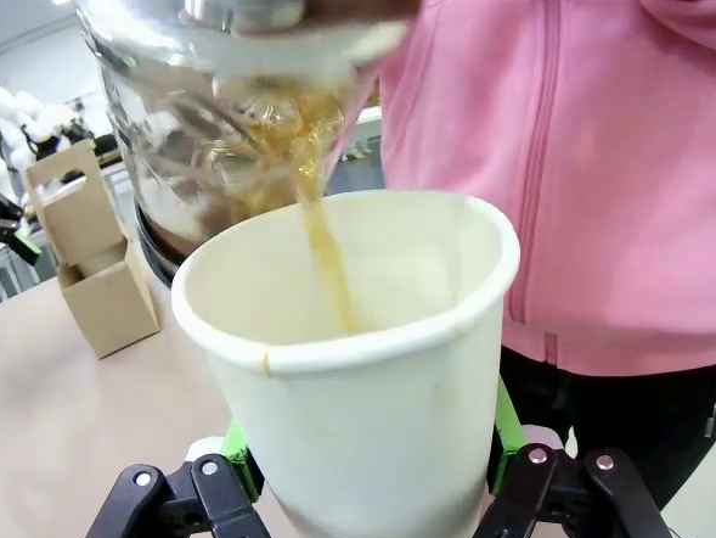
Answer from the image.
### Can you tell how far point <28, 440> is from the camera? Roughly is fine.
The camera is 32 centimeters from point <28, 440>.

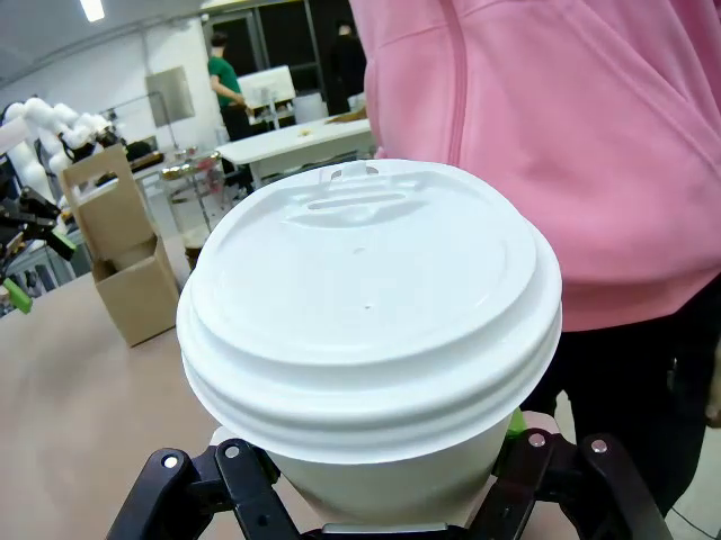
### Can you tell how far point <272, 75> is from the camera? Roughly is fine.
The camera is 447 centimeters from point <272, 75>.

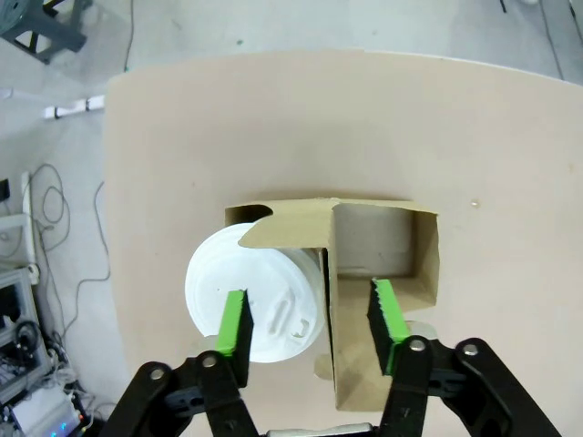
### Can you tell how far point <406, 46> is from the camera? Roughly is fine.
The camera is 108 centimeters from point <406, 46>.

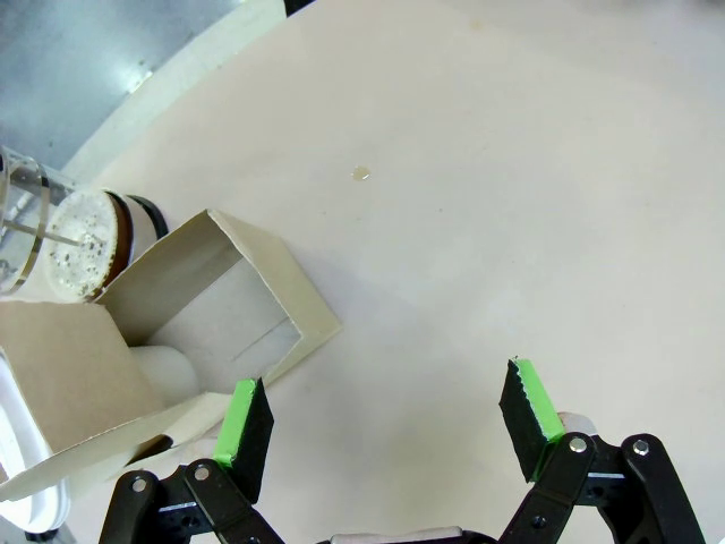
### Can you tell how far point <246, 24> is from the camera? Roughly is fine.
The camera is 137 centimeters from point <246, 24>.

